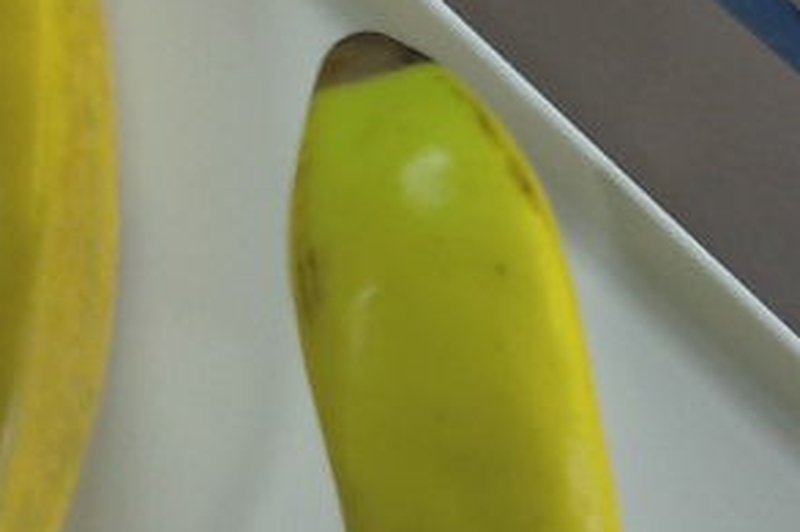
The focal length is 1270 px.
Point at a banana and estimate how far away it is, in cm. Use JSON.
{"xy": [443, 345], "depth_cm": 12.7}
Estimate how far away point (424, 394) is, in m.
0.126
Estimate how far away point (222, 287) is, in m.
0.215
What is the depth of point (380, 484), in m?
0.125
